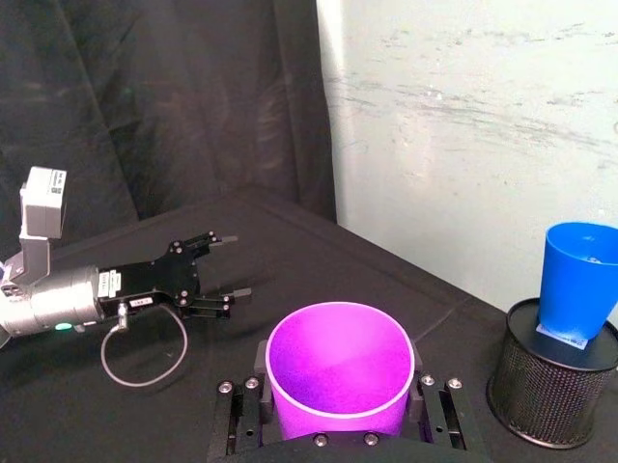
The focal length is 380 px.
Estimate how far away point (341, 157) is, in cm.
107.9
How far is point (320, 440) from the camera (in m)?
0.11
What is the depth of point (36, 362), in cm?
46.7
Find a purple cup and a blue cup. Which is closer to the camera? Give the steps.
Purple cup: pixel (340, 357), depth ~ 16.8 cm
Blue cup: pixel (580, 262), depth ~ 26.7 cm
Compare the depths: 16.8 < 26.7
Closer: purple cup
